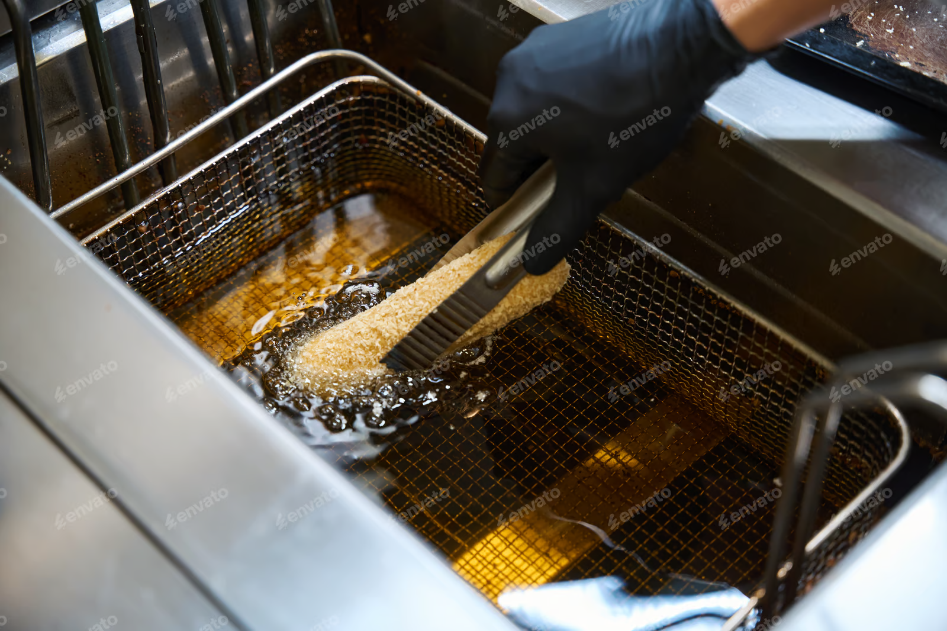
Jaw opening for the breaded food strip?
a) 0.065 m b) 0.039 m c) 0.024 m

b

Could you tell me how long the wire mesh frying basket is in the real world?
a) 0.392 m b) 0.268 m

a

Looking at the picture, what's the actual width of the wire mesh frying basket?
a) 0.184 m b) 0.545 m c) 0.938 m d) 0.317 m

a

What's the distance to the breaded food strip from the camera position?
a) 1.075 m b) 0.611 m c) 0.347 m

b

